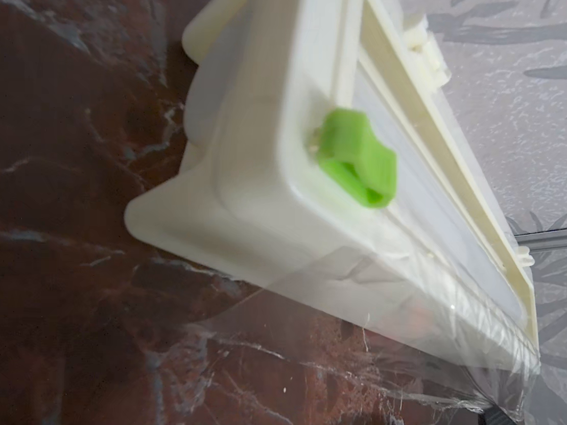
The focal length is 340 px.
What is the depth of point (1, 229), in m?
0.089
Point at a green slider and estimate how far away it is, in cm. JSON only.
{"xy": [357, 161], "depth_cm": 6.6}
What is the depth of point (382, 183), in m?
0.073
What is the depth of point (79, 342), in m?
0.100
